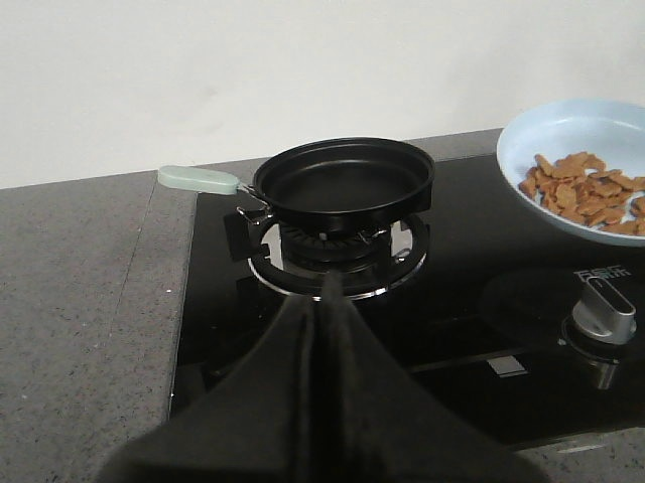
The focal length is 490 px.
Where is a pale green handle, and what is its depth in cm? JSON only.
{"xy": [188, 178], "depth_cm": 39.8}
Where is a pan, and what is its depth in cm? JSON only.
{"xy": [348, 185], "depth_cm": 48.6}
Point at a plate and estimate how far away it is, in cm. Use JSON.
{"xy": [606, 128], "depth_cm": 46.4}
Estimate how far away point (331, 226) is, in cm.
39.1
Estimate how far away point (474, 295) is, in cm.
42.0
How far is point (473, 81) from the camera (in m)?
0.72
